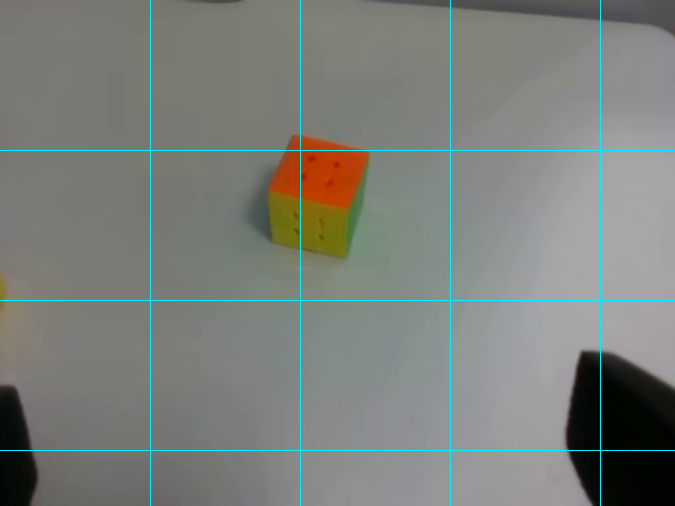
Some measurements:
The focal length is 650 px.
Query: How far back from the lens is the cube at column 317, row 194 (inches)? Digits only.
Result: 15.5
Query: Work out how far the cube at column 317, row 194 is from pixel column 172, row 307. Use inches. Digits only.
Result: 4.6
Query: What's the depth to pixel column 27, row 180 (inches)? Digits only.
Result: 18.5
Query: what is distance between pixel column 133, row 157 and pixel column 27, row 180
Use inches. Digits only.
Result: 2.9
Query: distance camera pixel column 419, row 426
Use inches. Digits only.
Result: 14.5
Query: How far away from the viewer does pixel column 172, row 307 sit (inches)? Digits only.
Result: 16.2
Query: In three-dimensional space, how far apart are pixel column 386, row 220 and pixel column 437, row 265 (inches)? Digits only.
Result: 1.9
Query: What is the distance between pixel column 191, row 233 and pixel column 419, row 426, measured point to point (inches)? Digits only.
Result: 7.9
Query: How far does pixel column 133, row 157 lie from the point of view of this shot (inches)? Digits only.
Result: 19.0
